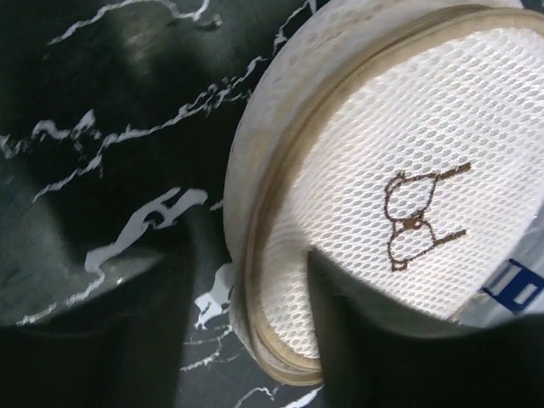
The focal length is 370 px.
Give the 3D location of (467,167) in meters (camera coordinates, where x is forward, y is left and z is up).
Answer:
(0.151, -0.079, 0.015)

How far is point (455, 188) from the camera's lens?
6.11 inches

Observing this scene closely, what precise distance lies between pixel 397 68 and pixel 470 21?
0.03 metres

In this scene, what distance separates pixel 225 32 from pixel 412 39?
0.06m

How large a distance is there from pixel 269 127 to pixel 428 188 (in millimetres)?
74

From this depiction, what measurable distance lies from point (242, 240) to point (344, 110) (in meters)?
0.05

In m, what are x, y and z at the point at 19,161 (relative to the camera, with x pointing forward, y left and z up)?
(0.108, 0.077, 0.013)

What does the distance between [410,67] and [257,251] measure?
0.07m

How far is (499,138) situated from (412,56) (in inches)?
2.48

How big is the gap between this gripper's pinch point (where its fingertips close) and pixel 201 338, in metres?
0.06

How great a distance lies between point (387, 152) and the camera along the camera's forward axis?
129 mm

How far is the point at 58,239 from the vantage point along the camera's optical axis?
4.87 inches

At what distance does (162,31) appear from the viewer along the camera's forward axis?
0.11m

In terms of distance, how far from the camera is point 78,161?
115 millimetres

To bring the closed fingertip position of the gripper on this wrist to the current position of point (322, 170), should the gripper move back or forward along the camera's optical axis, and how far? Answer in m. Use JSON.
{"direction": "back", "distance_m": 0.030}

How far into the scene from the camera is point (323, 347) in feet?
0.36

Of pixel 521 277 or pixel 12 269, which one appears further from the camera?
pixel 521 277

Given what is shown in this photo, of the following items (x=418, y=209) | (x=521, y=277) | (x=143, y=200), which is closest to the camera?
(x=143, y=200)

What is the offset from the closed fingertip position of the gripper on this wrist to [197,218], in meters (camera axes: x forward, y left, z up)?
(-0.005, 0.020, 0.014)

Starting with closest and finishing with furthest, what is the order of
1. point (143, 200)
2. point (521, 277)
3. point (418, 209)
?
1. point (143, 200)
2. point (418, 209)
3. point (521, 277)

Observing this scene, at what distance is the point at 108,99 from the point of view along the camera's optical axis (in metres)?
0.11

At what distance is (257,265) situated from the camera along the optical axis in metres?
0.12

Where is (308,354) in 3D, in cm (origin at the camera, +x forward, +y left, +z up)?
(16.1, -1.6, -6.6)

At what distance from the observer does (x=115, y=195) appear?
12.6 cm

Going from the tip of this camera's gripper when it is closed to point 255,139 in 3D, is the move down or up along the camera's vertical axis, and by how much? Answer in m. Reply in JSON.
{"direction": "up", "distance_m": 0.040}

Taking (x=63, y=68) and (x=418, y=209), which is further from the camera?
(x=418, y=209)

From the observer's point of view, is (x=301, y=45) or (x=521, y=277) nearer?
(x=301, y=45)
